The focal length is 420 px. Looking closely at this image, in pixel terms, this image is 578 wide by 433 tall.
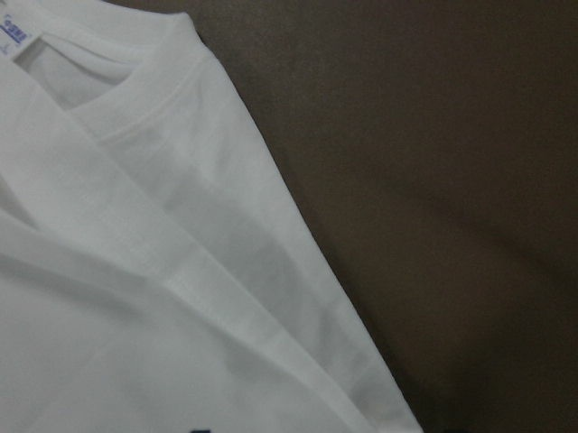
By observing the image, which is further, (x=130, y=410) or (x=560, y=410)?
(x=130, y=410)

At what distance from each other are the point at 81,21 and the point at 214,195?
0.380 feet

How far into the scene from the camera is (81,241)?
0.634ft

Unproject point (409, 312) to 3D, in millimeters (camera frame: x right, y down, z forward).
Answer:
(45, 37, 159)

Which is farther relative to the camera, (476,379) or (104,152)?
(104,152)

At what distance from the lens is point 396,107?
171 mm

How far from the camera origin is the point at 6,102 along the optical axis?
8.30 inches

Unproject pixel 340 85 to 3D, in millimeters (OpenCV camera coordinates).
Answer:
(21, -55, 178)

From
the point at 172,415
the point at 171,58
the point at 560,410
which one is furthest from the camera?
the point at 171,58

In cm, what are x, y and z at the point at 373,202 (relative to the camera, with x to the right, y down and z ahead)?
(3.3, -0.5, 16.8)

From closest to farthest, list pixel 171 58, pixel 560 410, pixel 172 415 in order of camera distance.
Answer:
pixel 560 410, pixel 172 415, pixel 171 58

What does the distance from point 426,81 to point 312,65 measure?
0.160 ft

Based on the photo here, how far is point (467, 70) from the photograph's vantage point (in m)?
0.167

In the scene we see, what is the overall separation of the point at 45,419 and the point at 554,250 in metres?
0.221

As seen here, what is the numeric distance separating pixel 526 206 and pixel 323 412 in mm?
109

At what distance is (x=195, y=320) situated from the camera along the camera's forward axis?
0.175m

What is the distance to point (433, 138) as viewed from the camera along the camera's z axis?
0.546ft

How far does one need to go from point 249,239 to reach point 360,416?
0.080 metres

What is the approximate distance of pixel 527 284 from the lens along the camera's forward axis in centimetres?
15.1

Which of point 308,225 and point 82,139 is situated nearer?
point 308,225

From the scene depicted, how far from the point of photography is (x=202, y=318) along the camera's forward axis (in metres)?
0.174

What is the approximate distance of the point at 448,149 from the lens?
0.539 ft

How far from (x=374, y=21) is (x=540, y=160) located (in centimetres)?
8.8
